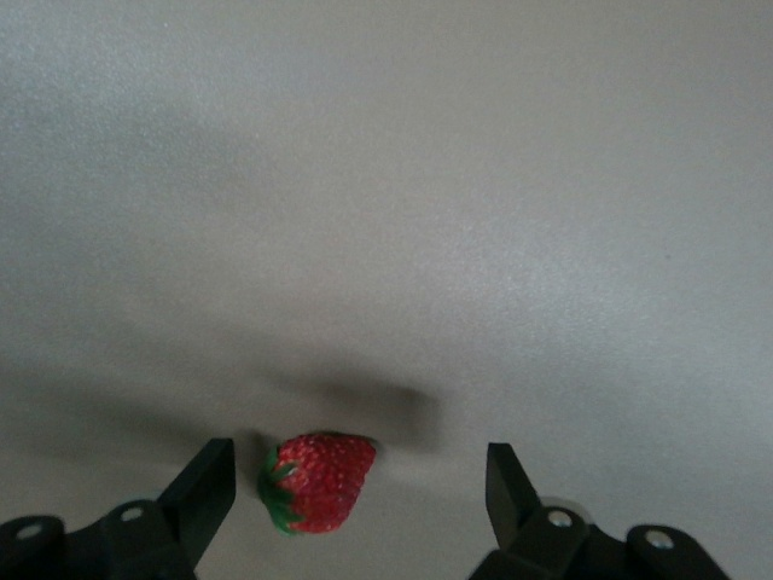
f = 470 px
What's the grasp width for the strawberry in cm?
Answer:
3.4
